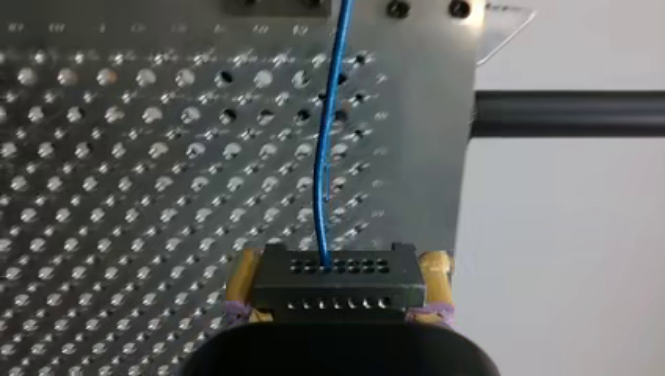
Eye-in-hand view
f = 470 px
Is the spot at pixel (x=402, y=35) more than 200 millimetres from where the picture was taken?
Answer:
yes
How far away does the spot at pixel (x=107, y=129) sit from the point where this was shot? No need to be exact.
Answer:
255 millimetres
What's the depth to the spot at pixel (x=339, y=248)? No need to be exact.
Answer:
289 millimetres
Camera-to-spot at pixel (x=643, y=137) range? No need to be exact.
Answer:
295 millimetres
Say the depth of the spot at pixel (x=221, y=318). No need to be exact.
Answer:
309 millimetres
